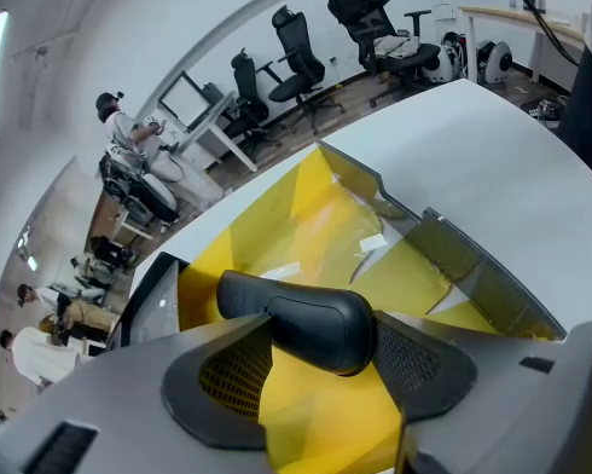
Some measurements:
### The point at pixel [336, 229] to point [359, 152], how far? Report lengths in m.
0.101 metres

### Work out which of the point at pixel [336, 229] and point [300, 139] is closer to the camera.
The point at pixel [336, 229]

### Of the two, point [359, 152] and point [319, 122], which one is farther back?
Point [319, 122]

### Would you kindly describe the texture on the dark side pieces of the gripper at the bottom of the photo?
They have a mesh-like pattern of many small holes or dimples.

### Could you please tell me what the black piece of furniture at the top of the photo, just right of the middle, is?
It is a black office chair.

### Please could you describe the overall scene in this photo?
A gripper with dark textured parts is over a white table, close to a shiny, see-through yellow item. The view is tilted, showing a bright room with white walls, office chairs and desks. Several people can be seen in the background on the left.

